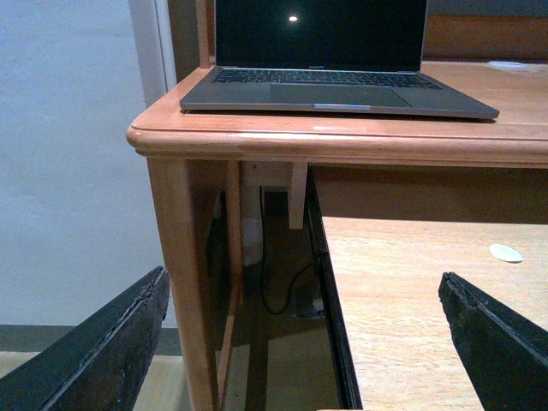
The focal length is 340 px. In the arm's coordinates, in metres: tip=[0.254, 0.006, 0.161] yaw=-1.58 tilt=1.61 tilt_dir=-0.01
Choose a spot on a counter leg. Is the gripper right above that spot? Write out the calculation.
Counter leg: at (185, 186)
Spot straight below the gripper: below the picture
Error right in the picture ~ -0.092 m
Error up in the picture ~ 0.222 m
Picture right, in the arm's axes = (cos(yaw), sin(yaw)) = (cos(-1.58), sin(-1.58)) = (-0.009, -1.000)
Picture up, in the arm's axes = (-sin(yaw), cos(yaw)) = (1.000, -0.009)
Move = error right * picture right + error up * picture up = -0.092 * (-0.009, -1.000) + 0.222 * (1.000, -0.009) = (0.223, 0.090) m
Goal = tip + move = (0.254, 0.006) + (0.223, 0.090) = (0.477, 0.096) m
Distance to move = sqrt(0.223**2 + 0.090**2) = 0.240 m
Lined up (within 0.02 m)? 0.240 >= 0.02, so no
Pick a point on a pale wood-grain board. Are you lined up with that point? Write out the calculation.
Pale wood-grain board: at (402, 227)
Spot straight below the gripper: below the picture
Error right in the picture ~ 0.113 m
Error up in the picture ~ 0.192 m
Picture right, in the arm's axes = (cos(yaw), sin(yaw)) = (cos(-1.58), sin(-1.58)) = (-0.009, -1.000)
Picture up, in the arm's axes = (-sin(yaw), cos(yaw)) = (1.000, -0.009)
Move = error right * picture right + error up * picture up = 0.113 * (-0.009, -1.000) + 0.192 * (1.000, -0.009) = (0.191, -0.115) m
Goal = tip + move = (0.254, 0.006) + (0.191, -0.115) = (0.445, -0.109) m
Distance to move = sqrt(0.191**2 + (-0.115)**2) = 0.223 m
Lined up (within 0.02 m)? 0.223 >= 0.02, so no
